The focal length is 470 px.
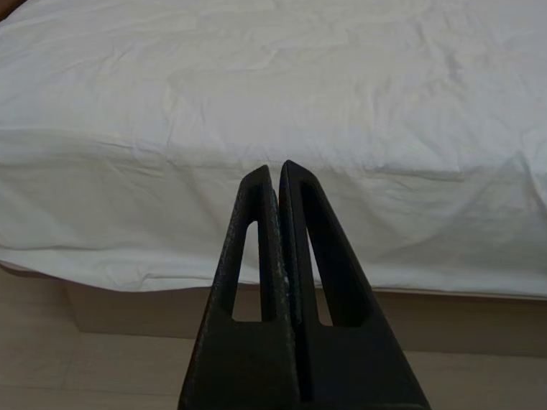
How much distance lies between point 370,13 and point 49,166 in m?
0.72

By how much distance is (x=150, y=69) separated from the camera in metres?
0.72

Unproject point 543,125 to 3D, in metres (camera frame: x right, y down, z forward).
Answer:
(0.385, -0.115, 0.708)

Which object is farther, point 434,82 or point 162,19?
point 162,19

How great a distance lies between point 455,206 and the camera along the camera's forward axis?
27.04 inches

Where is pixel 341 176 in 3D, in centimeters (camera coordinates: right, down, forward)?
(9.0, -3.9, 65.6)

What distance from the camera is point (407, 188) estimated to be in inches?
26.39

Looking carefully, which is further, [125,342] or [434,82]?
[125,342]

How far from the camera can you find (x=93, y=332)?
100.2 centimetres

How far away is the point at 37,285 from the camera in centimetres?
107.3

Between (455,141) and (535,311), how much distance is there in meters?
0.51

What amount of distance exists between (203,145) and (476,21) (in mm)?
712

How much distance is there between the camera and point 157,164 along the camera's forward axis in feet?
2.10

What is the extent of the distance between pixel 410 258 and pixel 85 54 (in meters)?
0.61

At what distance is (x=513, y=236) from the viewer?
0.71 meters

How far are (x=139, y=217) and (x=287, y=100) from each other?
281 mm

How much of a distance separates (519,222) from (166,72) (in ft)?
1.85

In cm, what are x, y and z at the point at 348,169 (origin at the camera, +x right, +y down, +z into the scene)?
(9.9, -4.8, 65.3)

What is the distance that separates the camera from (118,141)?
63.0cm

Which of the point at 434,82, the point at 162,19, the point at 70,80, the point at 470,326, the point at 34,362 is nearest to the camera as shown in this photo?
the point at 70,80

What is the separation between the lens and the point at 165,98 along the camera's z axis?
0.67 meters

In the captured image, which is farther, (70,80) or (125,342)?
(125,342)

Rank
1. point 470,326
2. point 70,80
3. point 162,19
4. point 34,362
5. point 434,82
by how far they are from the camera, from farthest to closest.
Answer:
point 470,326 → point 34,362 → point 162,19 → point 434,82 → point 70,80
